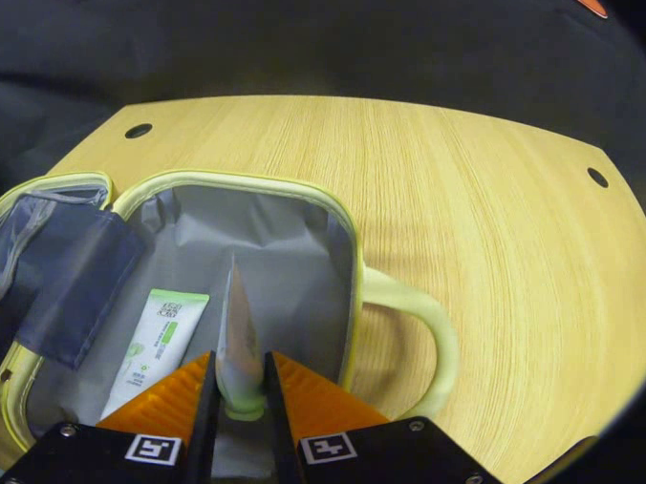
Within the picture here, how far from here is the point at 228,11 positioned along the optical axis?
327 mm

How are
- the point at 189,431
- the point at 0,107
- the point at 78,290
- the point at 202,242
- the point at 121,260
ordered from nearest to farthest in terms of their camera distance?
the point at 189,431 < the point at 78,290 < the point at 121,260 < the point at 202,242 < the point at 0,107

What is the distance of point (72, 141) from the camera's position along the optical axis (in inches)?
20.64

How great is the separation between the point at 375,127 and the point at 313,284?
313mm

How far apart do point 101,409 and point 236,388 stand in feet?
0.575

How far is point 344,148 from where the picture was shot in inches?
16.00

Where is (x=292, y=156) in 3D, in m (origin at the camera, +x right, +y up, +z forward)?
(-0.037, 0.131, 0.395)

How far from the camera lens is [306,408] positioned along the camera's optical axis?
0.311ft

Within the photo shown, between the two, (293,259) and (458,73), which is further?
(458,73)

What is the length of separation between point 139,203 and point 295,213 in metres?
0.149

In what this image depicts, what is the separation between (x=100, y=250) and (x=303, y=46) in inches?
17.42

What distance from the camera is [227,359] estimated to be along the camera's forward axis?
4.21 inches

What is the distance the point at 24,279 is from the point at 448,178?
51.6 cm

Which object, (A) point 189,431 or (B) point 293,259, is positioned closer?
(A) point 189,431

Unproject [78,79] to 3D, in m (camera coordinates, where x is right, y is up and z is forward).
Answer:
(-0.495, 0.406, 0.408)

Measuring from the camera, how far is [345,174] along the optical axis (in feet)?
1.224

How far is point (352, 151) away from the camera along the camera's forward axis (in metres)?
0.403

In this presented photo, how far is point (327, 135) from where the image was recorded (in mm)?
428

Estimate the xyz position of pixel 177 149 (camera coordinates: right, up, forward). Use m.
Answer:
(-0.216, 0.163, 0.407)

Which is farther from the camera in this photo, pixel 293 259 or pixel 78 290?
pixel 293 259

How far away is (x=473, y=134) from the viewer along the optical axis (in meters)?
0.447

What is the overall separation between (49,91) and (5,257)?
0.566 meters

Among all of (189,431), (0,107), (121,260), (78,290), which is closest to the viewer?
(189,431)
